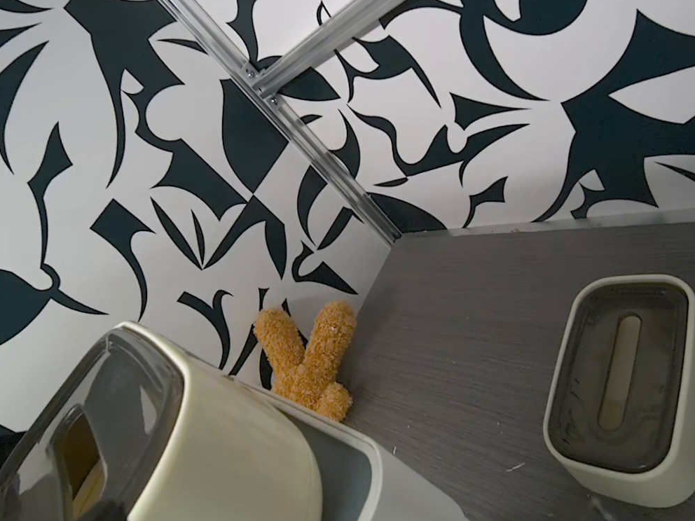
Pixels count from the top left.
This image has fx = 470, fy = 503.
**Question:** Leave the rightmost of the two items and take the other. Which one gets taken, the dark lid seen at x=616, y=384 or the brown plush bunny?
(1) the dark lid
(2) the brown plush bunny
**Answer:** (2) the brown plush bunny

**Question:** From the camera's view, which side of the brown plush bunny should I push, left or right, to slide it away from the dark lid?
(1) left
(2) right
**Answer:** (2) right

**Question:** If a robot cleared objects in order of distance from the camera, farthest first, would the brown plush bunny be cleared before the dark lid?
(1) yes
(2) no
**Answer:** (1) yes

